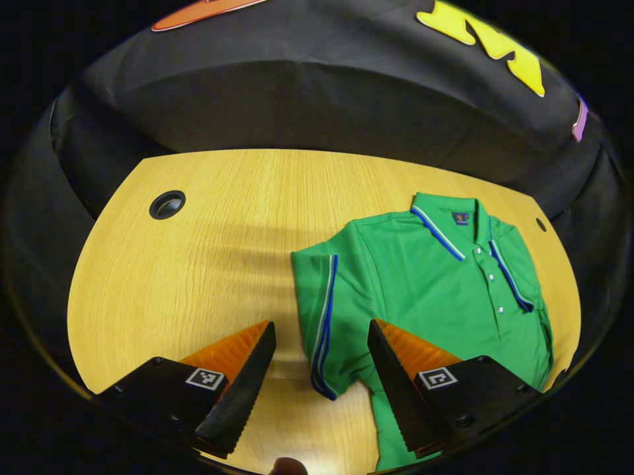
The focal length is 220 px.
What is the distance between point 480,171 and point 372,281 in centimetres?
41.6

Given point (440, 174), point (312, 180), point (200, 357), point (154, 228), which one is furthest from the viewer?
point (440, 174)

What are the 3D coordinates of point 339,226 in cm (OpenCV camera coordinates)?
(2.4, -1.3, 22.4)

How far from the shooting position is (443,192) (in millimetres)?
298

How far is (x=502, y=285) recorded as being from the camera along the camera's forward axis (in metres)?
0.185

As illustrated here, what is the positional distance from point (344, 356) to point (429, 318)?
0.091 m

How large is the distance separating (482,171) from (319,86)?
15.58 inches

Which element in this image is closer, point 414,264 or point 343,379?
point 343,379

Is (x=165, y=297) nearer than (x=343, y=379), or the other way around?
(x=343, y=379)

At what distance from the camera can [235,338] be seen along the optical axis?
11.3 centimetres

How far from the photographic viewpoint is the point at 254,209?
0.227 meters

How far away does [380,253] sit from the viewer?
0.198 meters

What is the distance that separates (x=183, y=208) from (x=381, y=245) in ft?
0.762

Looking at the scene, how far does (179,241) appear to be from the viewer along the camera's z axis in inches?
7.44

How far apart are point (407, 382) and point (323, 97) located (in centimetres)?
34.0

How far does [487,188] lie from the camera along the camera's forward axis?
34.6 cm

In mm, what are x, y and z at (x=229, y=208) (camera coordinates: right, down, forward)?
(-100, -38, 224)

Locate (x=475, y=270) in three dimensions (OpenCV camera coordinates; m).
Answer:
(0.190, 0.044, 0.200)

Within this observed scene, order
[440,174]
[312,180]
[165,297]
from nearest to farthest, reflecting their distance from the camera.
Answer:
[165,297] < [312,180] < [440,174]

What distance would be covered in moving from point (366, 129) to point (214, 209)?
25.5 cm

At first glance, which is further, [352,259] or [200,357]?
[352,259]

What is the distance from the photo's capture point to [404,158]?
33.5 centimetres

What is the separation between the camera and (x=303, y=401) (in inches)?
4.50
